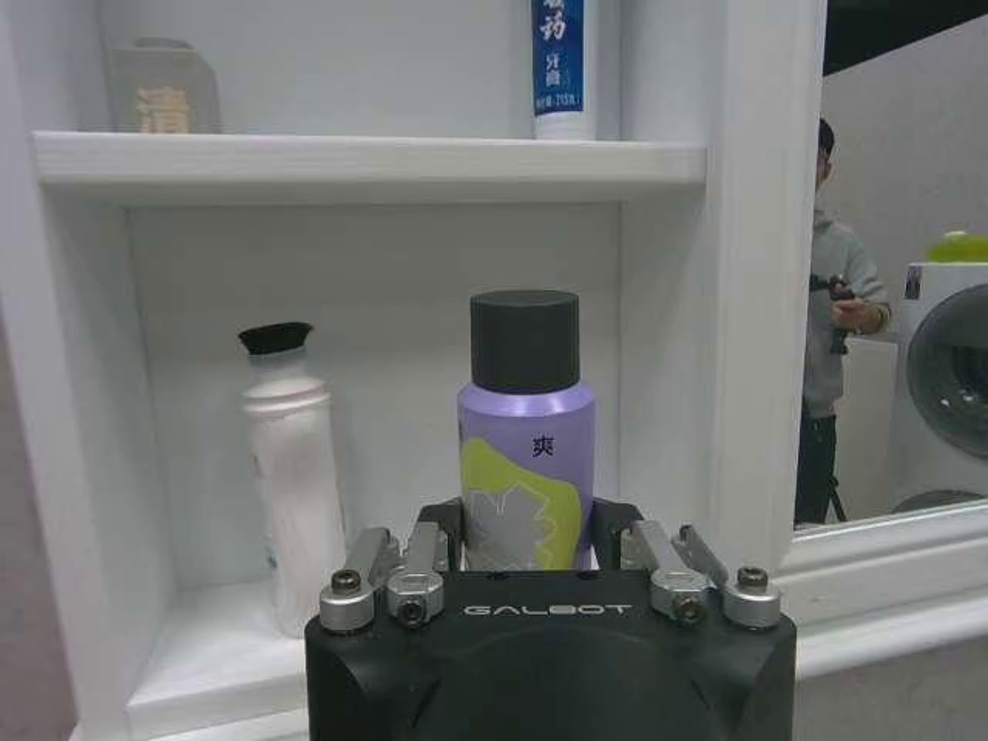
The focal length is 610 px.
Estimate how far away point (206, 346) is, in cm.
31.7
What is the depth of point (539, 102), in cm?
31.4
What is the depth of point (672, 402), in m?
0.32
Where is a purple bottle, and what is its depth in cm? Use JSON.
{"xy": [527, 408], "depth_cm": 16.7}
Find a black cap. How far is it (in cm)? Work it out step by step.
Pixel: (272, 338)
Opposite edges: (243, 344), (310, 332)
Apparent size = √((310 - 243)² + (344 - 332)²) = 68 px
Actual size ≈ 2.9 cm
Depth = focal length · actual size / apparent size = 610 · 2.9 / 68 = 26.0 cm
